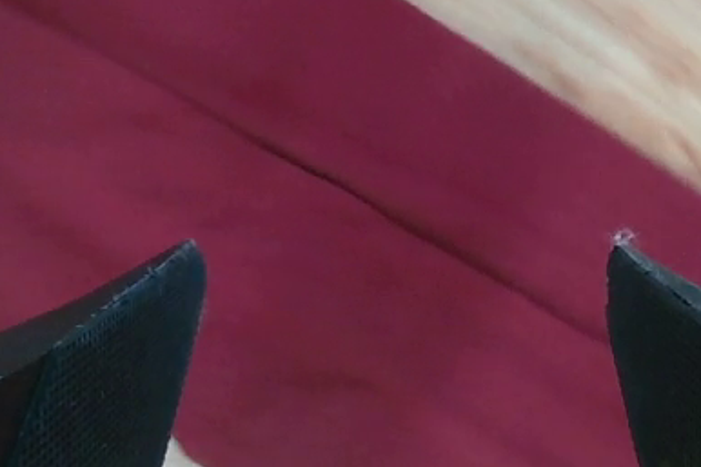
Question: How far forward must the end effector still travel before its fingertips draw level with the red cloth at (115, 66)? [millimetres] Just the number.
Answer: 124

Question: Figure out whether the red cloth lies left or right of the hand.
Answer: left

